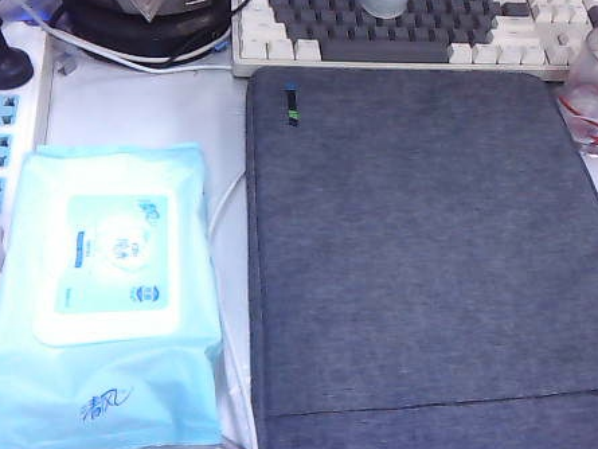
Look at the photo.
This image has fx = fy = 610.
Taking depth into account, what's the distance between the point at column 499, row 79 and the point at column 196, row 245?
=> Approx. 32.4 cm
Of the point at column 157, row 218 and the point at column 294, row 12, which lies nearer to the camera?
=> The point at column 157, row 218
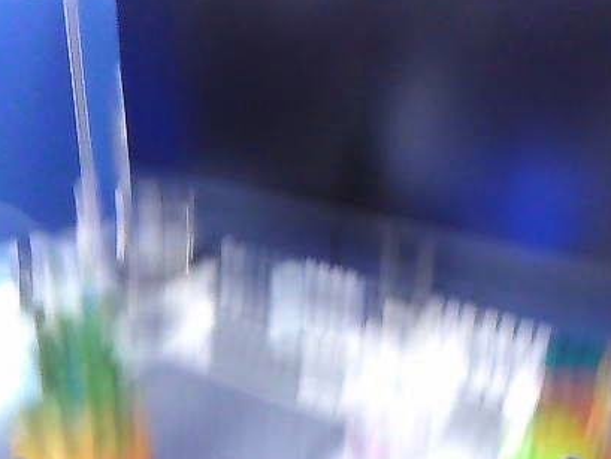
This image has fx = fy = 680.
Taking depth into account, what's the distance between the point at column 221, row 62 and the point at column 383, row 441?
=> Approx. 39.5 cm
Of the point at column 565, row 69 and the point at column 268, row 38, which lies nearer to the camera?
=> The point at column 565, row 69
